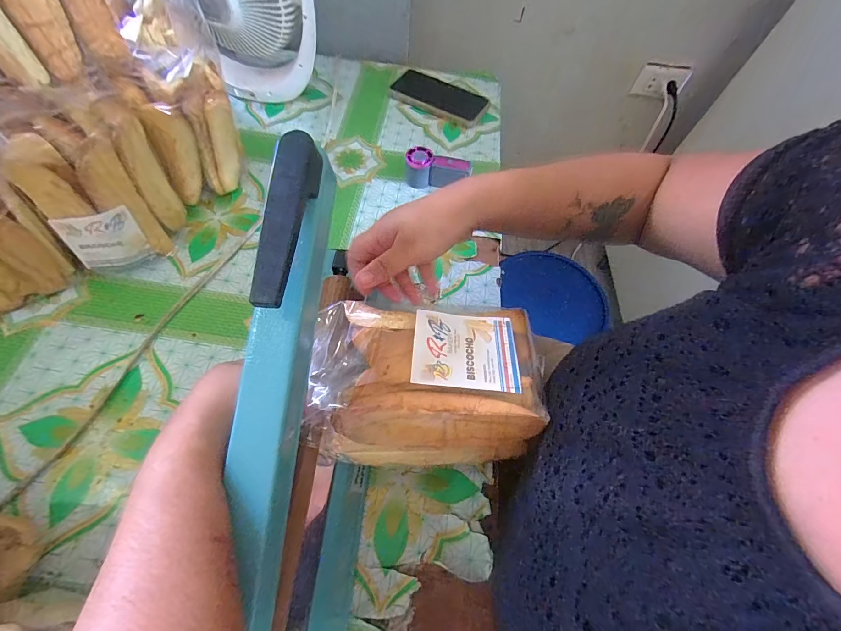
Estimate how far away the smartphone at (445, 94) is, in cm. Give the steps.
Edge pixels: (395, 80), (482, 114)
Actual size across the view ~ 16.0 cm
Size in the image = sqrt((482 - 395)**2 + (114 - 80)**2) = 93 px
Focal length ~ 370 px
Distance from the camera = focal length * actual size / size in the image = 370 * 16.0 / 93 = 63.7 cm
